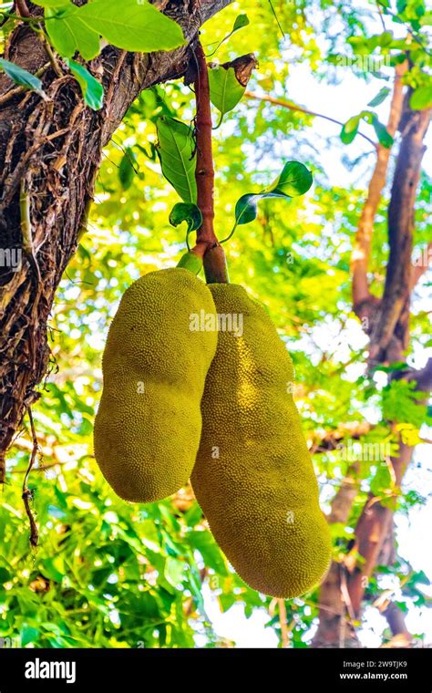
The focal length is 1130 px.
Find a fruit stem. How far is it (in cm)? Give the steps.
Pixel: (206, 181)
Opposite edges: (199, 42), (211, 283)
Size in the image = √((211 - 199)² + (283 - 42)²) = 241 px
Real size ≈ 34.5 cm
Distance = focal length · real size / size in the image = 1130 · 34.5 / 241 = 161.8 cm
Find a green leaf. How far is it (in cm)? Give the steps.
Pixel: (178, 156)
Opposite edges: (168, 117), (189, 201)
Size in the image = √((189 - 168)² + (201 - 117)²) = 87 px
Real size ≈ 12.8 cm
Distance = focal length · real size / size in the image = 1130 · 12.8 / 87 = 166.3 cm
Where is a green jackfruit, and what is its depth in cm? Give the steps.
Pixel: (257, 456)
Opposite edges: (230, 286), (279, 595)
Size in the image = √((279 - 230)² + (595 - 286)²) = 313 px
Real size ≈ 38.9 cm
Distance = focal length · real size / size in the image = 1130 · 38.9 / 313 = 140.4 cm
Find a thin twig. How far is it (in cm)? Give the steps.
Pixel: (27, 491)
Opposite edges: (29, 407), (35, 547)
Size in the image = √((35 - 29)² + (547 - 407)²) = 140 px
Real size ≈ 18.6 cm
Distance = focal length · real size / size in the image = 1130 · 18.6 / 140 = 150.1 cm
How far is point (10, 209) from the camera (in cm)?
133.5
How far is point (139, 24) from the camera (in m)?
1.10
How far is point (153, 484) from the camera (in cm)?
129.4
